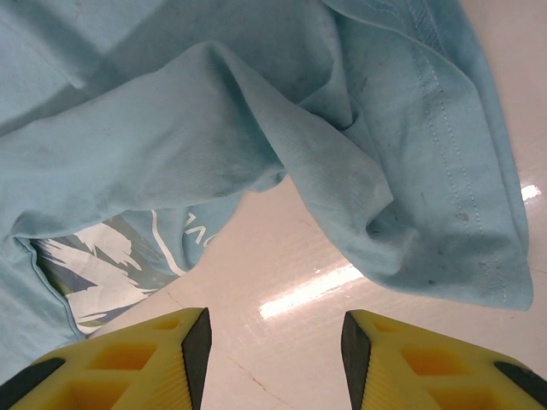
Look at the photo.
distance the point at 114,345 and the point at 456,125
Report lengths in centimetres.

Looks like 15.8 cm.

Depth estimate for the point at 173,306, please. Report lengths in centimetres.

I'd say 23.3 cm.

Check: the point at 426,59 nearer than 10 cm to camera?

no

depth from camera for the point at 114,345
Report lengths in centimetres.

It's about 7.0 cm away.

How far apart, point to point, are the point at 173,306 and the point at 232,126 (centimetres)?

Best guess: 14.6 cm.

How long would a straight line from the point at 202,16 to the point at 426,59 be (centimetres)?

10.5 cm

